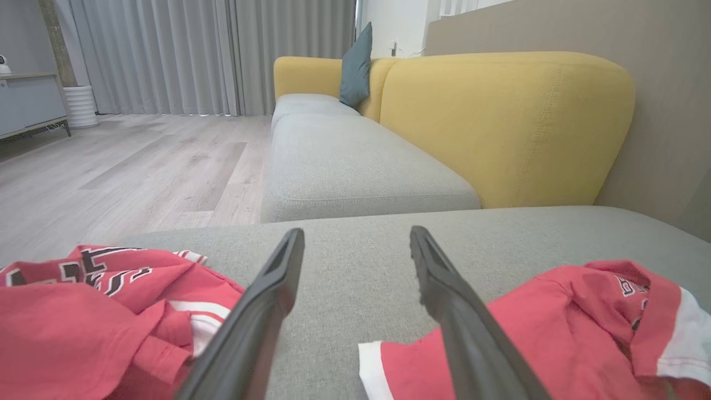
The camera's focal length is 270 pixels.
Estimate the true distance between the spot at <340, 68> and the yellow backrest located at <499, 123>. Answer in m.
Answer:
2.239 m
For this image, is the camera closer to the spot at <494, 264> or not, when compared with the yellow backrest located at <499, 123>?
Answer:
yes
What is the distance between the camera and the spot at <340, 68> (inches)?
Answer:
100.8 in
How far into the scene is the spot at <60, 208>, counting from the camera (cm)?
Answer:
113.7 cm
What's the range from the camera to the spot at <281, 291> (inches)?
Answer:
3.0 in
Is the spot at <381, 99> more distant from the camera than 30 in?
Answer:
yes
